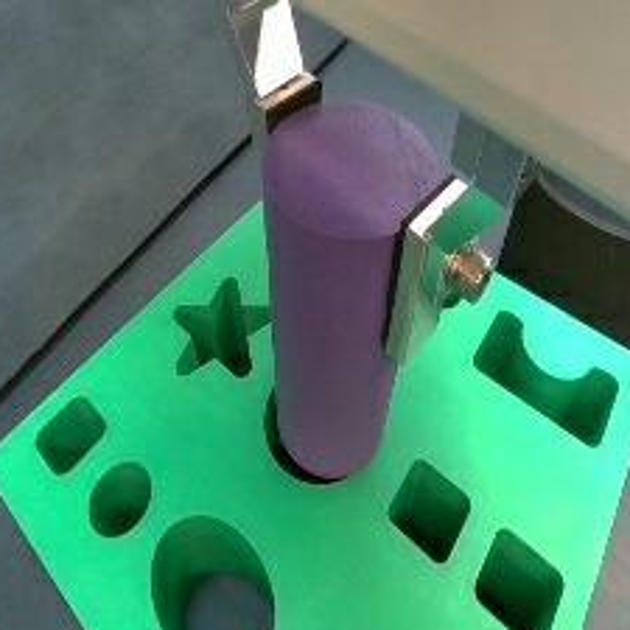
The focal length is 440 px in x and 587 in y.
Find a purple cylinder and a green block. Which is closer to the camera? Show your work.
Purple cylinder: pixel (348, 281), depth ~ 11.6 cm
Green block: pixel (135, 575), depth ~ 17.2 cm
Comparison: 11.6 < 17.2
Answer: purple cylinder
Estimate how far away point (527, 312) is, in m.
0.236
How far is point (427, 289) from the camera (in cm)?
11.5
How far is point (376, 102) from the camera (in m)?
0.452
